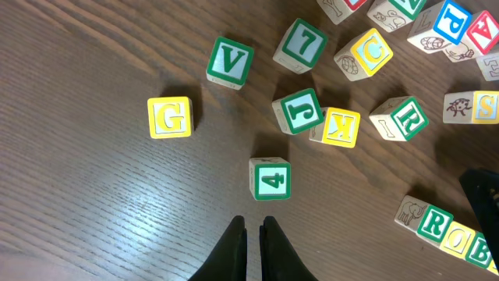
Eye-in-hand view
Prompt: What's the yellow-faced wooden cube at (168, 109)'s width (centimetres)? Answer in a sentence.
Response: The physical width of the yellow-faced wooden cube at (168, 109) comes out to 3.1 centimetres.

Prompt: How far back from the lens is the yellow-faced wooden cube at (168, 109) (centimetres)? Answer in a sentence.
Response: The depth of the yellow-faced wooden cube at (168, 109) is 18.9 centimetres.

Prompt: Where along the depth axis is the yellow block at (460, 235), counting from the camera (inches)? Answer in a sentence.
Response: The depth of the yellow block at (460, 235) is 9.4 inches.

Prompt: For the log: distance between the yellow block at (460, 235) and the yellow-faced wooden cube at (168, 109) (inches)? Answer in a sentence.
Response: The distance separating the yellow block at (460, 235) and the yellow-faced wooden cube at (168, 109) is roughly 11.3 inches.

